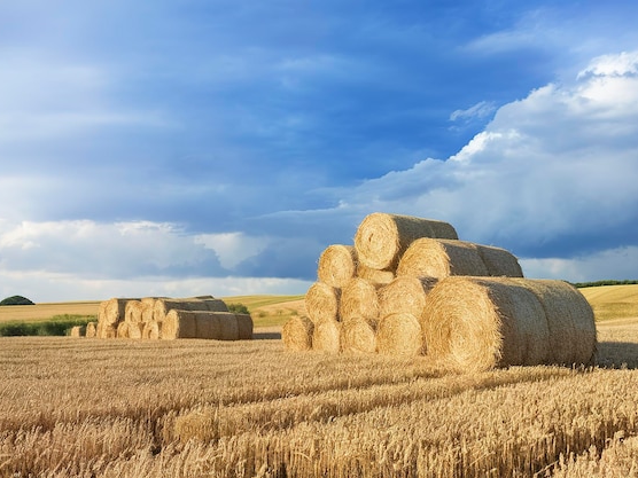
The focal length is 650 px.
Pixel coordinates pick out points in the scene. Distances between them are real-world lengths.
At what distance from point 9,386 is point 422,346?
247 inches

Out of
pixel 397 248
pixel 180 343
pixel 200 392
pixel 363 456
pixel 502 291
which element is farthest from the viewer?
pixel 180 343

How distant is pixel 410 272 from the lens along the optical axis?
479 inches

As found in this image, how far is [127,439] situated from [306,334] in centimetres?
869

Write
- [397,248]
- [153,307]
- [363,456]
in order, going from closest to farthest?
[363,456] < [397,248] < [153,307]

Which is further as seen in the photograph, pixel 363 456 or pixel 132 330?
pixel 132 330

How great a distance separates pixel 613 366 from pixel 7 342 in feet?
53.0

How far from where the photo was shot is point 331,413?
5.83 m

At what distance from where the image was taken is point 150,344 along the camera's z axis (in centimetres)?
1706

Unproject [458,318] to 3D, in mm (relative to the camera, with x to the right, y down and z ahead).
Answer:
(2103, 1196, 9851)

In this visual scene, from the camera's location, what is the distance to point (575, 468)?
4.07 m

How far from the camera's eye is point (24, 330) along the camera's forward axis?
28.0 metres

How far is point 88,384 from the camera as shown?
760 centimetres

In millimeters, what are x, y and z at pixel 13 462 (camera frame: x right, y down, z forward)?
(-1995, 1460, 4207)

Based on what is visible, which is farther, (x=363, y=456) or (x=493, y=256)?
(x=493, y=256)

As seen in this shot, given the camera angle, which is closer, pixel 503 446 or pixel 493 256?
pixel 503 446

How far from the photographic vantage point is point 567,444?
4956mm

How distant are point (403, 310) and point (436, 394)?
4312mm

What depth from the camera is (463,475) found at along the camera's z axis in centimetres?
407

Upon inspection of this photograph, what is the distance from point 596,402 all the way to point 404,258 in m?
6.35

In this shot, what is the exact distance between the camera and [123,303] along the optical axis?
2352 cm

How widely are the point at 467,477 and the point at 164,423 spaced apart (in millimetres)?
2580

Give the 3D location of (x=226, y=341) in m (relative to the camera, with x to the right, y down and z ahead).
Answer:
(-2.71, 3.00, 19.03)
